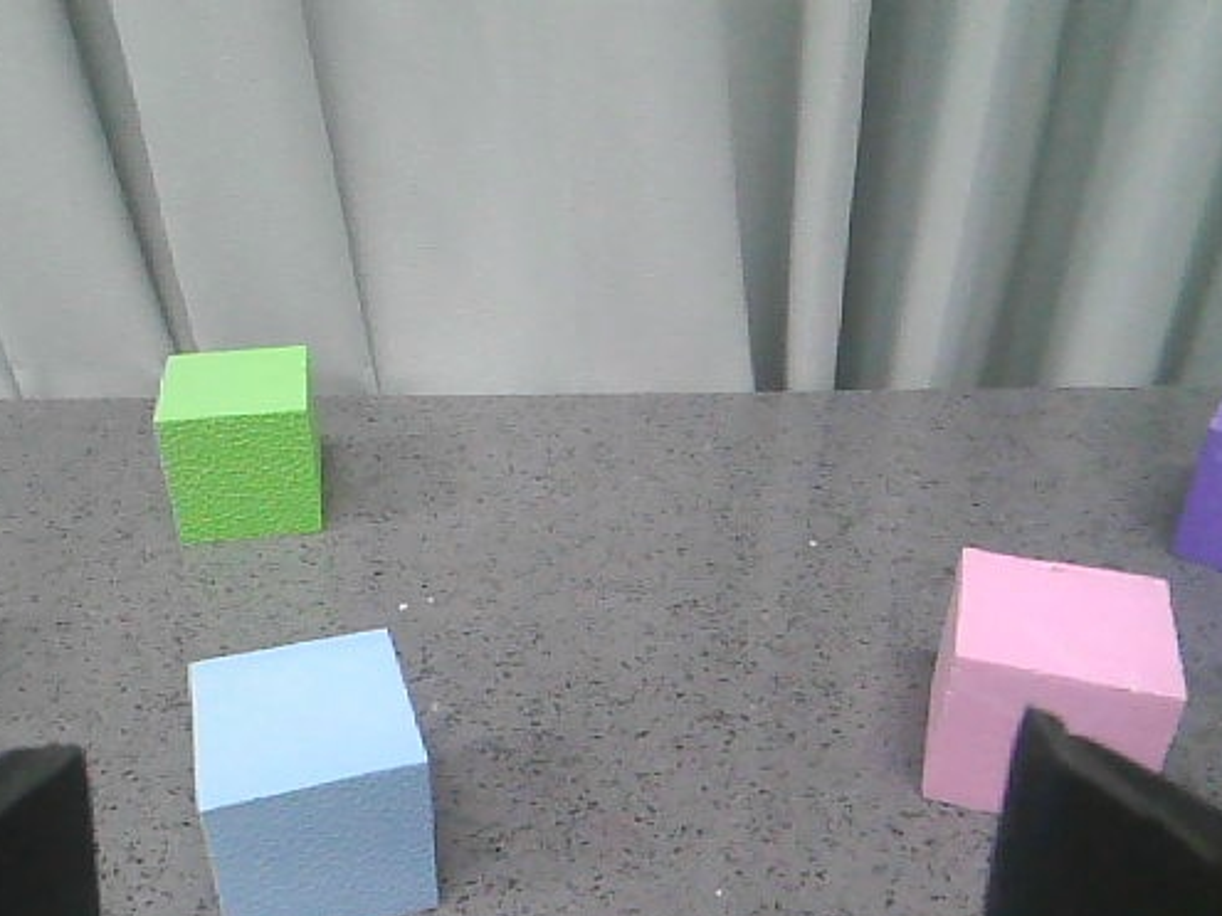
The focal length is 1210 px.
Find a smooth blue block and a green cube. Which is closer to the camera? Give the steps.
Smooth blue block: pixel (314, 783), depth: about 31.8 cm
Green cube: pixel (235, 418), depth: about 48.9 cm
Comparison: 31.8 < 48.9
Answer: smooth blue block
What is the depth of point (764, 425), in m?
0.598
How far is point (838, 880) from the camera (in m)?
0.364
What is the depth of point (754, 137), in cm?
58.0
